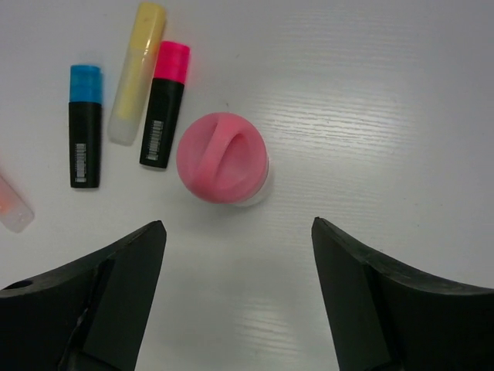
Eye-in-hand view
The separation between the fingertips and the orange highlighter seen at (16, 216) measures 22.5 cm.
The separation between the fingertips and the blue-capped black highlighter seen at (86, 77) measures 20.3 cm.
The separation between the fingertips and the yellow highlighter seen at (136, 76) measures 17.7 cm.
